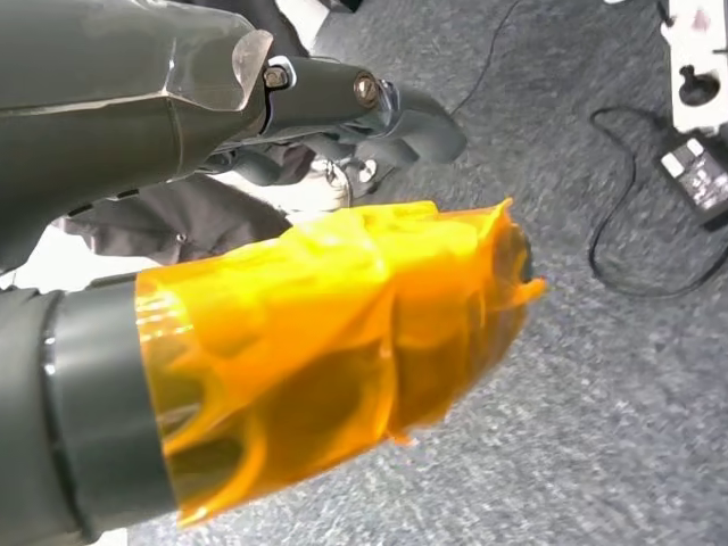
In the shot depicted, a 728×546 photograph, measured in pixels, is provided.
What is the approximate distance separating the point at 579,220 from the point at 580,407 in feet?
0.751

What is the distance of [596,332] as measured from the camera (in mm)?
573

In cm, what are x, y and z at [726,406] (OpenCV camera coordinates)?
(33.1, 12.3, 46.9)

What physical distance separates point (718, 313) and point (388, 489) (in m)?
0.468

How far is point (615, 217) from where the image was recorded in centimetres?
59.7

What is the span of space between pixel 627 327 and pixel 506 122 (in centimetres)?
36.7

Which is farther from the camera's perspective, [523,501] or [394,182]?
[394,182]

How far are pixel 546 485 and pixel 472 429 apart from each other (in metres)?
0.114

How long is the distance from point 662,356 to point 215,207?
480 millimetres

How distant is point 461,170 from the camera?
0.804 m

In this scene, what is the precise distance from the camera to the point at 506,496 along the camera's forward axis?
0.587m

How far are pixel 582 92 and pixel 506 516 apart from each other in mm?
555

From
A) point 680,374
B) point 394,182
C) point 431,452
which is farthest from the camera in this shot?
point 394,182

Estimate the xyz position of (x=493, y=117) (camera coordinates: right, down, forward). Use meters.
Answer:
(0.203, -0.246, 0.790)

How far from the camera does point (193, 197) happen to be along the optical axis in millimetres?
466

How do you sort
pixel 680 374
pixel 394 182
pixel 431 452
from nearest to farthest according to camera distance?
pixel 680 374 → pixel 431 452 → pixel 394 182

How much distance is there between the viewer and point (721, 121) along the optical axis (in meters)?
0.535

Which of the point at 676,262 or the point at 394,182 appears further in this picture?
the point at 394,182

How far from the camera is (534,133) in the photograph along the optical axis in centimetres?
72.2

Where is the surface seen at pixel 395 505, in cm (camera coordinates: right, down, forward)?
(4.3, 32.9, 69.8)

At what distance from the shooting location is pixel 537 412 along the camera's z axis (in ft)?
1.952

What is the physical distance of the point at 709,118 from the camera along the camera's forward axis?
538 mm
